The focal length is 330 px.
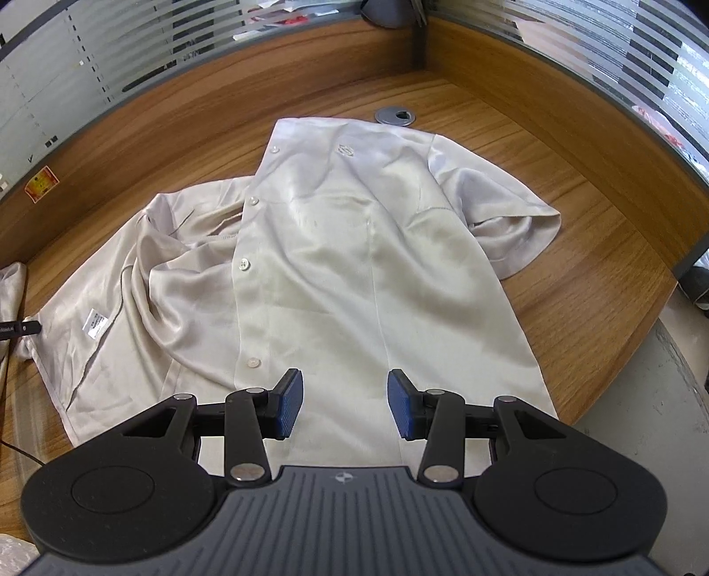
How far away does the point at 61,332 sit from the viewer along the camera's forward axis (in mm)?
313

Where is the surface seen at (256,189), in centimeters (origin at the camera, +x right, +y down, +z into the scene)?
(-10.2, -12.4, 36.9)

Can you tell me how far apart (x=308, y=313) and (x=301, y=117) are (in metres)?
0.345

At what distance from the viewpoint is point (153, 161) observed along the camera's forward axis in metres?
0.448

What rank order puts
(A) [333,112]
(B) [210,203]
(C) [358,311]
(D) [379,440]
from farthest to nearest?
(A) [333,112] → (B) [210,203] → (C) [358,311] → (D) [379,440]

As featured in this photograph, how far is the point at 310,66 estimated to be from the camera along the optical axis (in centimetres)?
44.9

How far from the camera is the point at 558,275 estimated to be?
0.286 m

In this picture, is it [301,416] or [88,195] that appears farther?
[88,195]

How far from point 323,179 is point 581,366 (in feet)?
1.059

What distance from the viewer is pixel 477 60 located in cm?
41.1

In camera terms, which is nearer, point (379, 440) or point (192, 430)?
point (192, 430)

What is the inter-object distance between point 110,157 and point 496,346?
0.581 m

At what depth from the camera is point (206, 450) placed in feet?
0.749

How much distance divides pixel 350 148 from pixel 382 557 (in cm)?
40.3

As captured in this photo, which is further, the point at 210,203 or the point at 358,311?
the point at 210,203

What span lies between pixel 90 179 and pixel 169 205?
0.662 feet

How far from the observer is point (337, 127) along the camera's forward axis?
15.97 inches

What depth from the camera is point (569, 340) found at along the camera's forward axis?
254mm

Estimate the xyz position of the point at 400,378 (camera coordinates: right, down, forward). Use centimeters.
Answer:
(2.1, 3.0, 11.5)

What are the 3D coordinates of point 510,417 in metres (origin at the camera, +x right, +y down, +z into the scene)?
(0.044, 0.032, 0.074)

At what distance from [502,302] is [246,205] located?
11.16 inches

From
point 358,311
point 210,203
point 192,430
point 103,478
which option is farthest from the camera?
point 210,203

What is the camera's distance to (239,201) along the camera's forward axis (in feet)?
1.208
